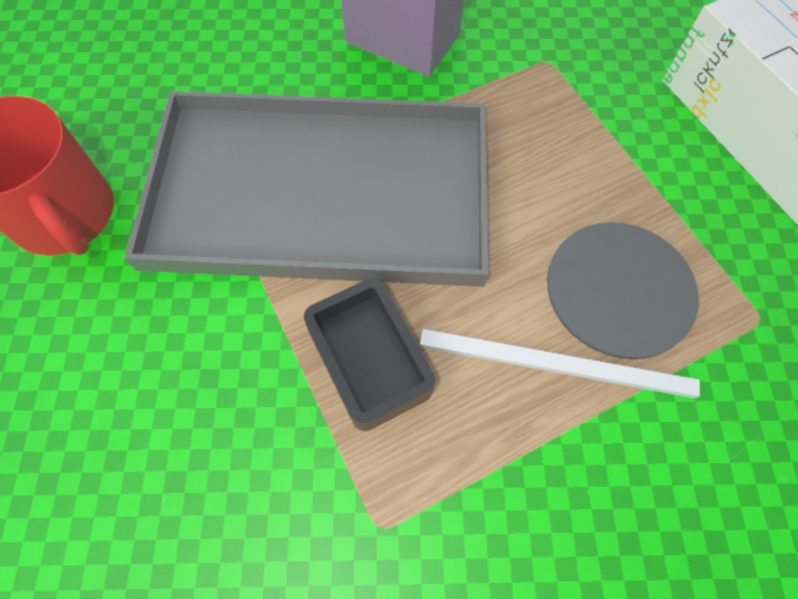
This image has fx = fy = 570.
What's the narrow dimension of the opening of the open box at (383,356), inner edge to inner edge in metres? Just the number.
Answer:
0.041
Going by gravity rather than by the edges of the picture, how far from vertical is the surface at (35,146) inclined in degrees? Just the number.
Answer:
1
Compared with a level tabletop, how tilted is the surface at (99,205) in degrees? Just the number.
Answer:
89
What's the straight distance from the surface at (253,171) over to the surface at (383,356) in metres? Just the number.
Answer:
0.167
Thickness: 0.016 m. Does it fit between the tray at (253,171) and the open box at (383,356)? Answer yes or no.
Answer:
no
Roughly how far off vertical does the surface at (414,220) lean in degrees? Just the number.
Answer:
90
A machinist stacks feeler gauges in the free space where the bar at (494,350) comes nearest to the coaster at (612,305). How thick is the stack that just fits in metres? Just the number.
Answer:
0.007
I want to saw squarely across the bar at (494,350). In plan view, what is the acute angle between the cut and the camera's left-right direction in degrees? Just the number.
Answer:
80
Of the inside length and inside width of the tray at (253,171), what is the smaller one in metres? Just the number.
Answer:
0.131
